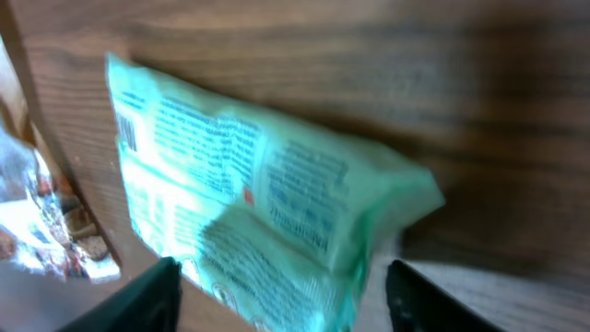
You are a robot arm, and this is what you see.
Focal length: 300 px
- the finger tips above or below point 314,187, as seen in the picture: below
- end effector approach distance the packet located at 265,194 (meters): 0.007
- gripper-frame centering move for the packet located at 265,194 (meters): left by 0.008; up by 0.025
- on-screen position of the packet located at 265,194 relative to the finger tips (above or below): above
